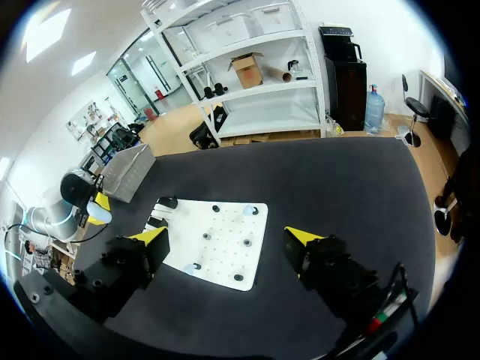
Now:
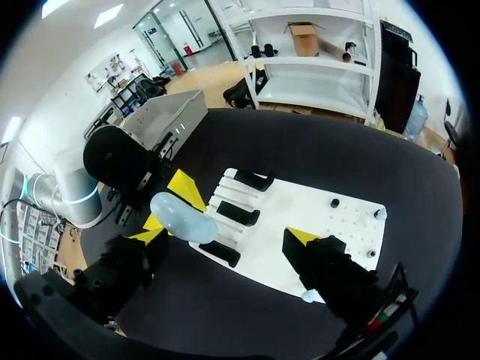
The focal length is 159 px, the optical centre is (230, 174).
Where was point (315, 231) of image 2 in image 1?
[204, 231]
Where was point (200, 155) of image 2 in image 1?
[147, 193]
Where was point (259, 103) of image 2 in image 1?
[221, 139]
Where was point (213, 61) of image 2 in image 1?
[182, 103]
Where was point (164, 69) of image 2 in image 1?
[138, 115]
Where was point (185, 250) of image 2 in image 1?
hidden
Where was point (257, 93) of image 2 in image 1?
[217, 130]
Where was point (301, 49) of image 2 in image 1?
[245, 81]
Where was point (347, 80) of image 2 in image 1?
[300, 97]
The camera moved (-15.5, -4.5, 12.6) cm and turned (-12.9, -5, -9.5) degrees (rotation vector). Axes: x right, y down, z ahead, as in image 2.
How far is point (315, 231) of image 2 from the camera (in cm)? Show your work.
Same point in image 1: (204, 231)
Lens distortion: too large to triangulate
Depth by eye ≈ 18.9 cm
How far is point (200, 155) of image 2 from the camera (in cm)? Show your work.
Same point in image 1: (147, 193)
Lens distortion: too large to triangulate
Depth by eye ≈ 35.3 cm
